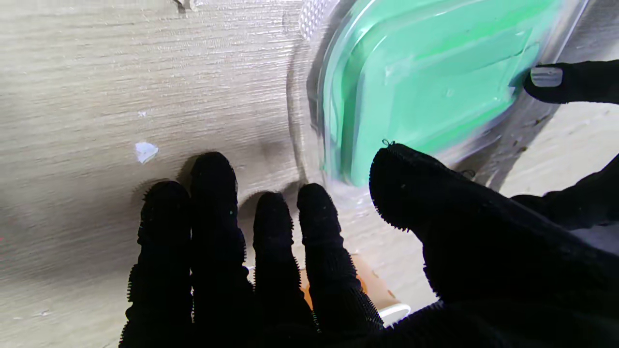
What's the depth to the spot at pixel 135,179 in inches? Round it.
4
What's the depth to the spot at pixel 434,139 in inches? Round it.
7
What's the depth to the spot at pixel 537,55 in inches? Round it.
6
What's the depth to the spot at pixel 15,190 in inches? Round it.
4
